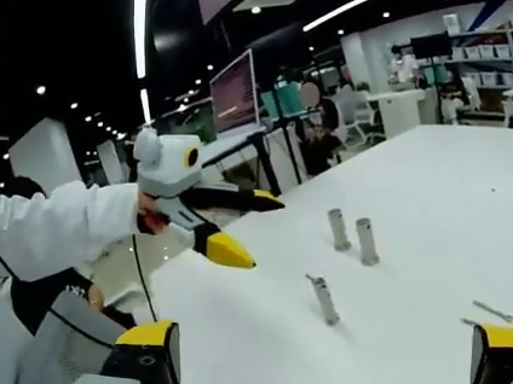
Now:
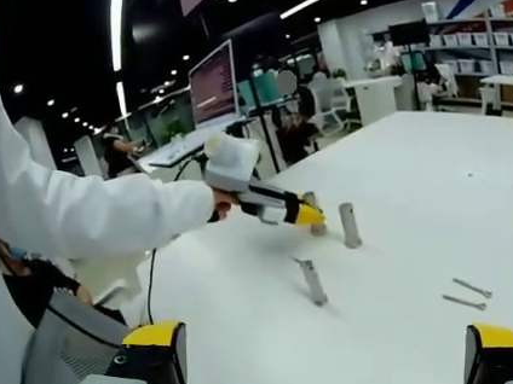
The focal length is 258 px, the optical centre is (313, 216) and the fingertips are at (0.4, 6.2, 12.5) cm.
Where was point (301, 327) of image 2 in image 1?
[311, 346]
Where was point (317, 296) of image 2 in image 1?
[329, 315]
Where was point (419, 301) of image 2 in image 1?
[435, 323]
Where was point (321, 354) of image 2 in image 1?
[328, 375]
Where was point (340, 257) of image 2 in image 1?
[355, 275]
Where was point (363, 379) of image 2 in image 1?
out of view
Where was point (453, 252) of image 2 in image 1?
[472, 272]
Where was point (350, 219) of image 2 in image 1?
[367, 235]
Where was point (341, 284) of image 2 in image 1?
[355, 303]
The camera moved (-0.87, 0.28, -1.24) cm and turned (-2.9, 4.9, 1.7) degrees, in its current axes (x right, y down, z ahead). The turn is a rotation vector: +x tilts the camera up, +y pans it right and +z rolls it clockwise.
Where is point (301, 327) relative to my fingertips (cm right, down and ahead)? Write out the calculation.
Match in image 1: (311, 346)
Lens distortion: too large to triangulate
Depth by eye: about 26.9 cm
Right of the camera: about -1.3 cm
Down from the camera: about 12.5 cm
From the fingertips = (right, down, depth) - fingertips = (-1.3, 12.5, 26.9) - (0.4, 6.2, 12.5) = (-1.7, 6.3, 14.4) cm
Between the fingers? no
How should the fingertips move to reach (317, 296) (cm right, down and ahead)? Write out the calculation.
Match in image 1: (329, 315)
Lens distortion: small
Corrected for the turn = (329, 315) rotated by (2.9, -4.9, -1.7) degrees = (310, 300)
Shift in x = 310 - 317 = -7 px, too small to triangulate
Depth by eye: about 28.5 cm
Right of the camera: about 0.5 cm
Down from the camera: about 9.2 cm
From the fingertips = (right, down, depth) - fingertips = (0.5, 9.2, 28.5) - (0.4, 6.2, 12.5) = (0.1, 3.0, 16.0) cm
Between the fingers? no
